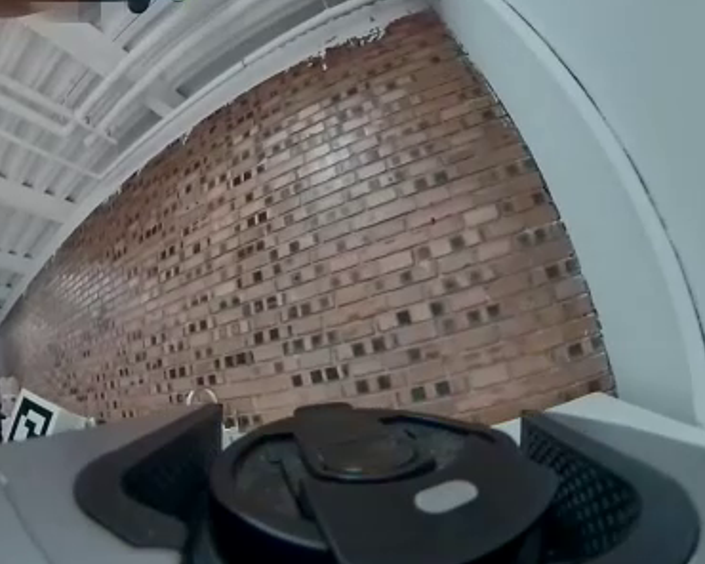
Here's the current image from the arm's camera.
* **range to the point at (107, 212):** 1.743 meters
* **the point at (469, 79) camera distance:** 0.920 meters
* **the point at (164, 189) depth from viewpoint:** 1.472 meters
* **d_depth(the point at (383, 10), the point at (484, 20)):** 0.479 meters
* **distance the point at (383, 10) to the point at (484, 20):** 0.789 meters
